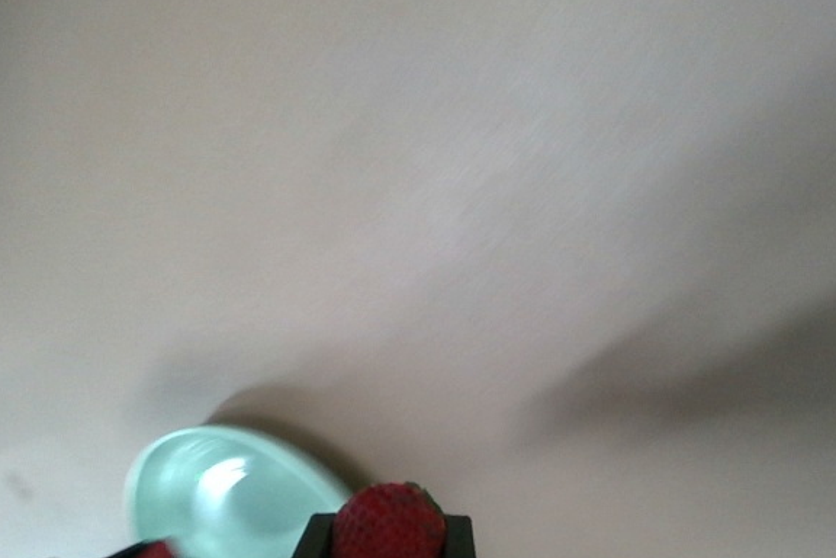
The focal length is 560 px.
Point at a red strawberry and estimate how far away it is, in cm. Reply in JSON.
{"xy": [389, 529], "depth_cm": 14.0}
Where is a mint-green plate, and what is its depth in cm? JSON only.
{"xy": [234, 494], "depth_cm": 33.6}
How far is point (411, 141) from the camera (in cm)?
23.5
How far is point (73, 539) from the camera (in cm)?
46.1
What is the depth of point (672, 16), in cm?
18.3
